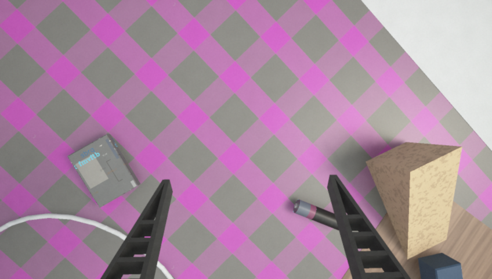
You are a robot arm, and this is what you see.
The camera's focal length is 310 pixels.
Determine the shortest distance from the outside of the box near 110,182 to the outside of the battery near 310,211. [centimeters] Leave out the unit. 15
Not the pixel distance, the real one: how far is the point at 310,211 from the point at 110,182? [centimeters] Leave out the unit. 19
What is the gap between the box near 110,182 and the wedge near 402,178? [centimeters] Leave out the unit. 23
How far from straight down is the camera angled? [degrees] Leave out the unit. 6
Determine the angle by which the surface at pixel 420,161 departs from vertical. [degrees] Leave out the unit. 0
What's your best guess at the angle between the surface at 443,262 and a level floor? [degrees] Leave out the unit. 90
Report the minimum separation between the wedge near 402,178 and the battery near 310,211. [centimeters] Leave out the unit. 5
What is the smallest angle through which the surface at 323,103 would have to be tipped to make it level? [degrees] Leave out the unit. 0
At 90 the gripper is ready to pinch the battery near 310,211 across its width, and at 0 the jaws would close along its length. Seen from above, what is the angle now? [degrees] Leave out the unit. 24
